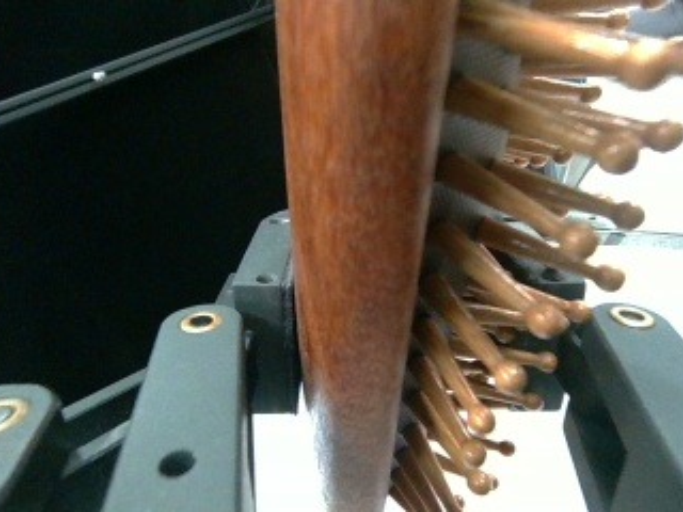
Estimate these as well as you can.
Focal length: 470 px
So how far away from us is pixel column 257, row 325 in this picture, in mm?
84 millimeters
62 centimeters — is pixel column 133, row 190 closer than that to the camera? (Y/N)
N
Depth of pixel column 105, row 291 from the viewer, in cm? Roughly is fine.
117 centimeters
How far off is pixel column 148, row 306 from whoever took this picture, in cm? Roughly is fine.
124 centimeters
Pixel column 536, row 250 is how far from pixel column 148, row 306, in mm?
1297 millimeters
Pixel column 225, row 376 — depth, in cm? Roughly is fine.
6 centimeters
